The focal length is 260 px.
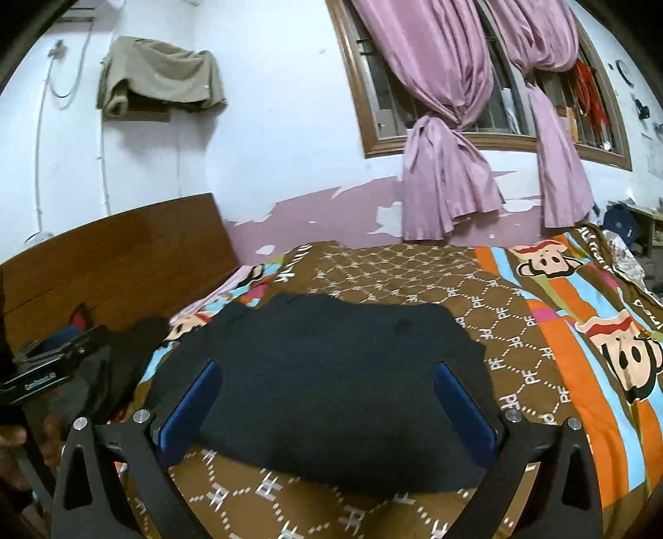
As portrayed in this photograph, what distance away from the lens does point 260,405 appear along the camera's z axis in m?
0.278

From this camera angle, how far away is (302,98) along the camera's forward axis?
3.351 ft

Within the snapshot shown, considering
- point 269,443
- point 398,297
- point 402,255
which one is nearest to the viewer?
point 269,443

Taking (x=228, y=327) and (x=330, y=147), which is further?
(x=330, y=147)

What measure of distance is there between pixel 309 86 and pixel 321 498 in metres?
1.478

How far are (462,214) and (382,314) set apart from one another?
828 millimetres

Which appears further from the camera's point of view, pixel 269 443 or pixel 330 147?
pixel 330 147

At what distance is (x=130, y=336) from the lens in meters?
0.577

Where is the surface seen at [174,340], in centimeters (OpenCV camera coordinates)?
(-46.7, 15.7, 66.7)

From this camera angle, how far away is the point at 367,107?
0.968 meters

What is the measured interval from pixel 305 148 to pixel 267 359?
3.717 feet

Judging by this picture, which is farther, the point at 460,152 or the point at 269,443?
the point at 460,152

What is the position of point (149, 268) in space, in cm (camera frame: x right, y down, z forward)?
(-73.6, -8.4, 86.7)

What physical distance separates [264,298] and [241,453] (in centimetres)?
67.4

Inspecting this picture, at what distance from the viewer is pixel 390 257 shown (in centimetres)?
102.1

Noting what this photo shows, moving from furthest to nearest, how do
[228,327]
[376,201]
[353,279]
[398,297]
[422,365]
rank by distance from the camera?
[376,201] → [353,279] → [398,297] → [228,327] → [422,365]

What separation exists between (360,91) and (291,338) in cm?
118.4

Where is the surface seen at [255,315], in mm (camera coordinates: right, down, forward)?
(-123, 45, 425)

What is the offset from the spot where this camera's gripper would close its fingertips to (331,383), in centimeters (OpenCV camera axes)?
(0.4, 7.7, 16.3)

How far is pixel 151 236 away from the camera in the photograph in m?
0.882

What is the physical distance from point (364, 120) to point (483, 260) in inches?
32.17

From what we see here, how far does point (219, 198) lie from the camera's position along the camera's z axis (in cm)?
136.3

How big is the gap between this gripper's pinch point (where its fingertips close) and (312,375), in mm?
187

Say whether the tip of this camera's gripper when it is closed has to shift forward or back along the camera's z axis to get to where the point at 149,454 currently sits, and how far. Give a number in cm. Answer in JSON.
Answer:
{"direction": "back", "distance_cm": 8.2}

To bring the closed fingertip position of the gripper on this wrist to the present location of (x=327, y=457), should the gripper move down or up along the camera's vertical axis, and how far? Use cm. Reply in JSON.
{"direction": "down", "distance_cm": 14.2}

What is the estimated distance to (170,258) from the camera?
3.222 feet

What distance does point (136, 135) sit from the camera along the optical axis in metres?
0.804
